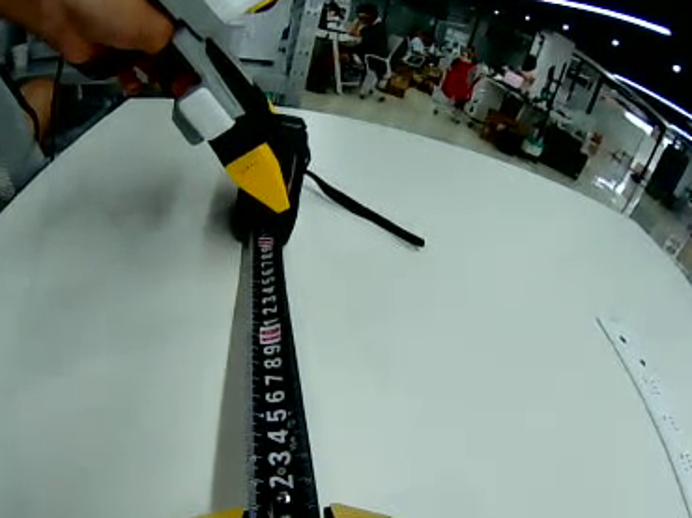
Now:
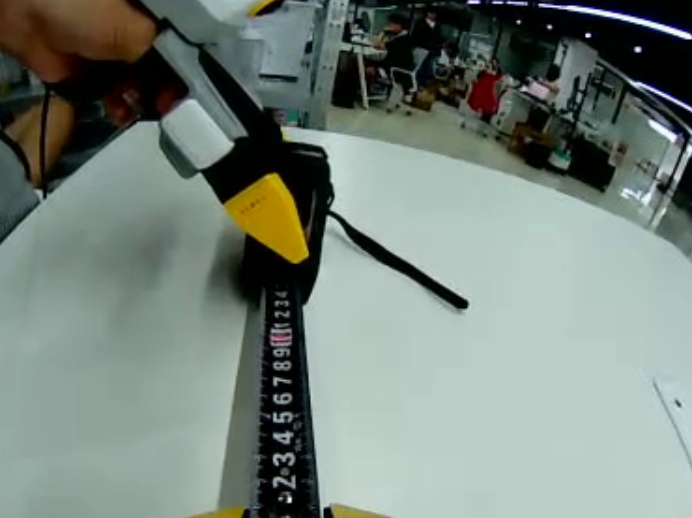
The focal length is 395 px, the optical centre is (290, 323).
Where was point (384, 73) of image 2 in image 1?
[358, 60]
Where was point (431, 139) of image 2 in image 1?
[405, 122]
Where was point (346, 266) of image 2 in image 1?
[320, 214]
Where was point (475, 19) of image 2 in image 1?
[452, 8]
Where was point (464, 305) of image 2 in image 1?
[422, 243]
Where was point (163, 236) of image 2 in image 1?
[165, 191]
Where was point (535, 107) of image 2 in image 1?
[509, 95]
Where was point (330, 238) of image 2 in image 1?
[306, 192]
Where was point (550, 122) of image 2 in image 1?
[524, 110]
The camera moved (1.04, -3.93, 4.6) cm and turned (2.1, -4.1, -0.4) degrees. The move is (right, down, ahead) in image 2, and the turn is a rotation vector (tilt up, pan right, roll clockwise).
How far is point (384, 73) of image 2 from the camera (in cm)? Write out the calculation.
Match in image 1: (358, 60)
Lens distortion: too large to triangulate
Estimated depth ≈ 351.5 cm
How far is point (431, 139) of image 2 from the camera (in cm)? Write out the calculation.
Match in image 1: (405, 122)
Lens distortion: too large to triangulate
Estimated depth ≈ 329.3 cm
